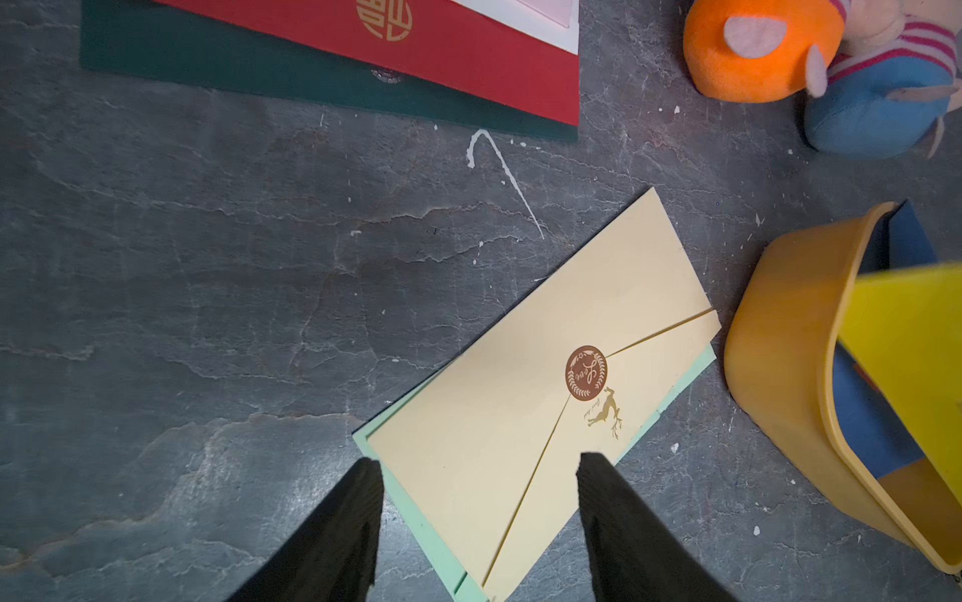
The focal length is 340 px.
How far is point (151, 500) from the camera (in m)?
0.127
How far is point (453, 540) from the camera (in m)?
0.168
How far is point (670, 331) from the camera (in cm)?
22.6
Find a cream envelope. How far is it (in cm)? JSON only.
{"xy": [521, 392], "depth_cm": 18.5}
